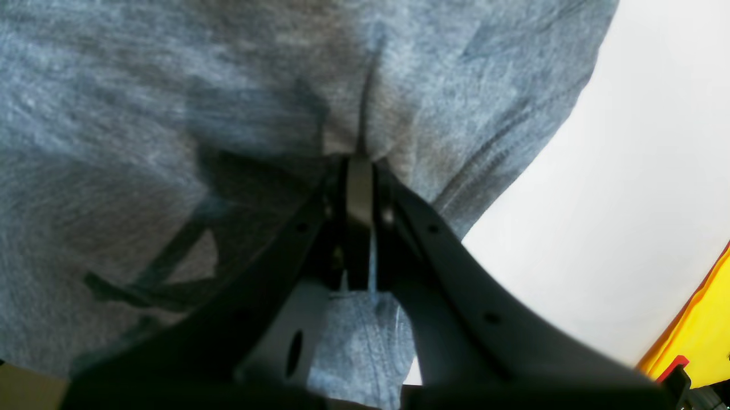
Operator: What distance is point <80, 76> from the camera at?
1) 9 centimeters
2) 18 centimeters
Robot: 1
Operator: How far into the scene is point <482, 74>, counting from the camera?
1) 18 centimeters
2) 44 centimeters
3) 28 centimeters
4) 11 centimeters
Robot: 4
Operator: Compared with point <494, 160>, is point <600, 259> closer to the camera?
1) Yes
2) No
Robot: 2
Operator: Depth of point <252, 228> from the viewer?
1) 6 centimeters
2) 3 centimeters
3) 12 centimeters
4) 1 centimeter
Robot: 3
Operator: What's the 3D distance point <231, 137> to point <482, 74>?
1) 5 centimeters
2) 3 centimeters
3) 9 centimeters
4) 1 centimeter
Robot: 3
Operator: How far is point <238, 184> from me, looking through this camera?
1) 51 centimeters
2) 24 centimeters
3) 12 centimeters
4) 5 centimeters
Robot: 3
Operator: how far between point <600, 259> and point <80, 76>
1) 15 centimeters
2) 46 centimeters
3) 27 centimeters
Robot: 3
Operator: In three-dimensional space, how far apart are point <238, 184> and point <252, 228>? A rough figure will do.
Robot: 2 centimeters
